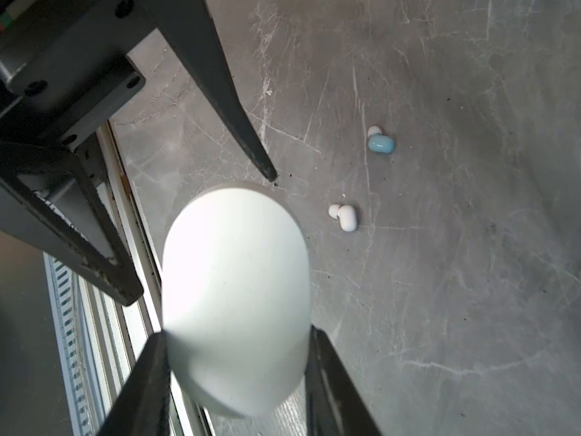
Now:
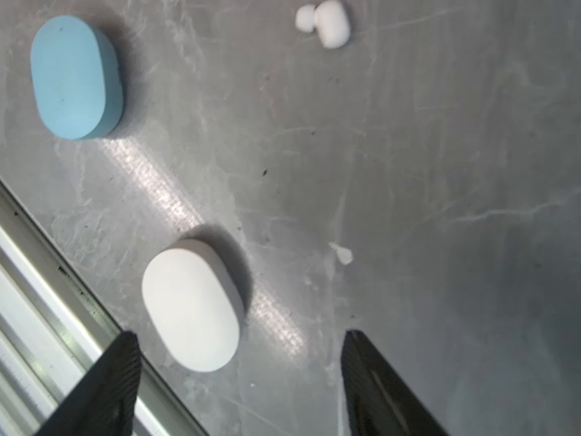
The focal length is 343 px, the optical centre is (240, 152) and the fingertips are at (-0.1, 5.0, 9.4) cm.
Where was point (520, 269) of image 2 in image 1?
[449, 413]
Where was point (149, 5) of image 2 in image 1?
[255, 181]
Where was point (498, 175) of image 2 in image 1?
[440, 340]
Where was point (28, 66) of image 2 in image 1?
[187, 197]
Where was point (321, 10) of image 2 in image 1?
[342, 209]
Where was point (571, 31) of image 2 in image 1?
[493, 261]
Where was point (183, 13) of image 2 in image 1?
[272, 189]
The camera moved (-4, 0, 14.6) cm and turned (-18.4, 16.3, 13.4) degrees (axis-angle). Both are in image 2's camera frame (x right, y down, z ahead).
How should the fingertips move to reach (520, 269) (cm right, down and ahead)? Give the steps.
Same point in image 1: (449, 413)
Lens distortion: small
Corrected for the turn = (449, 413) rotated by (18.4, -16.3, -13.4) degrees = (343, 220)
Parallax in x = 343 - 520 = -177 px
Pixels from centre = 343 - 240 = 103 px
Depth = (focal length · move right - pixels from centre · move ahead) / parallax = (343 · (-4) - 103 · 14.6) / (-177) = (-1372 - 1503.8) / (-177) = -2875.8 / (-177) = 16.2 cm
Right of the camera ≈ 13.3 cm
Down from the camera ≈ 5.2 cm
Offset = (right, down, depth) - fingertips = (13.3, 5.2, 16.2) - (-0.1, 5.0, 9.4) = (13.4, 0.2, 6.8) cm
Would the fingertips close on that exact spot? no
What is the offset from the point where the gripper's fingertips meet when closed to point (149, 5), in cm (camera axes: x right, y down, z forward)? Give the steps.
Same point in image 1: (255, 181)
Lens distortion: small, but non-square pixels can throw off triangulation
Depth ≈ 19.1 cm
Right of the camera ≈ -5.0 cm
Down from the camera ≈ -7.6 cm
Offset = (right, down, depth) - fingertips = (-5.0, -7.6, 19.1) - (-0.1, 5.0, 9.4) = (-4.9, -12.6, 9.7) cm
Would the fingertips close on that exact spot? no
